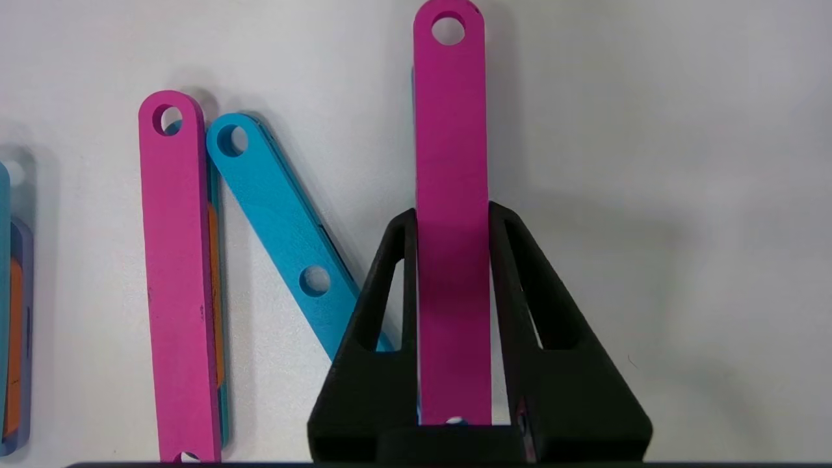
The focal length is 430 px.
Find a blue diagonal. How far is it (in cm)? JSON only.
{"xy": [286, 241], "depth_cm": 13.1}
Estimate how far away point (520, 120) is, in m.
0.131
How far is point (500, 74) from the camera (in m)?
0.131
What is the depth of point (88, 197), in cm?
14.6
